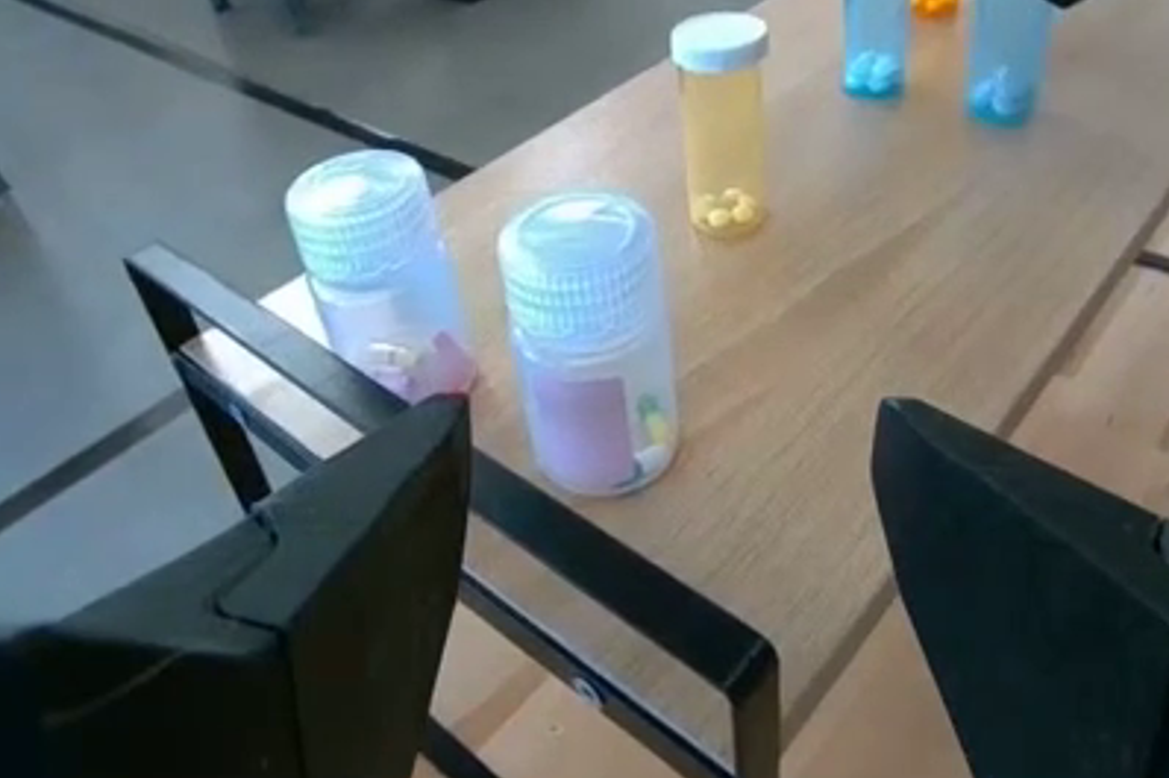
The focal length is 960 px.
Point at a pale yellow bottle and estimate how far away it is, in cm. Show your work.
Location: (721, 39)
Edges: (718, 13), (718, 236)
Size in the image = 236 − 13 = 223 px
Real size ≈ 6.5 cm
Depth = focal length × real size / size in the image = 960 × 6.5 / 223 = 28.0 cm
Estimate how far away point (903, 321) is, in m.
0.247
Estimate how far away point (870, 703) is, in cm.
31.5
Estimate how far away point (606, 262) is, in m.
0.190
